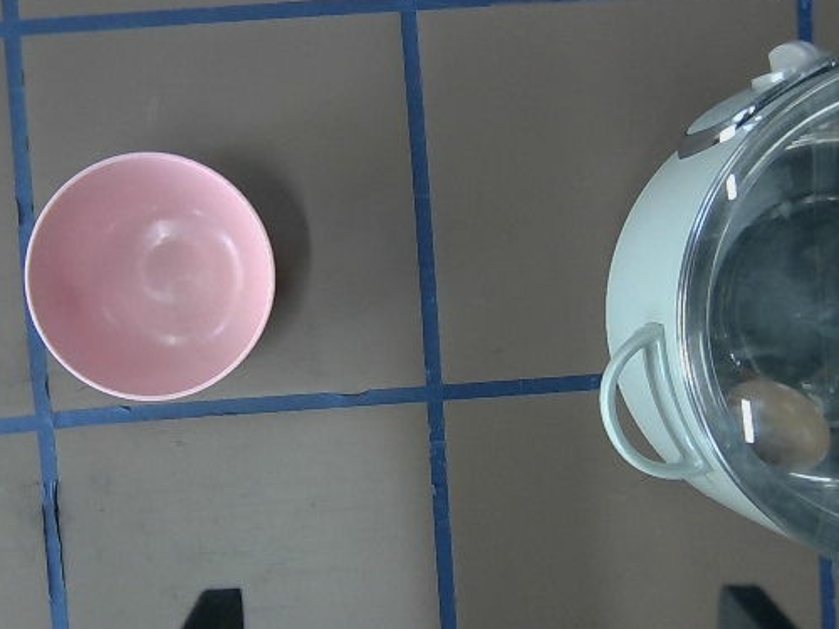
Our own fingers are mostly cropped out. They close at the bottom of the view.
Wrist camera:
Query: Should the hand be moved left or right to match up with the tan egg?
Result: right
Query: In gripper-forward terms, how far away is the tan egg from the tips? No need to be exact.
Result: 10 inches
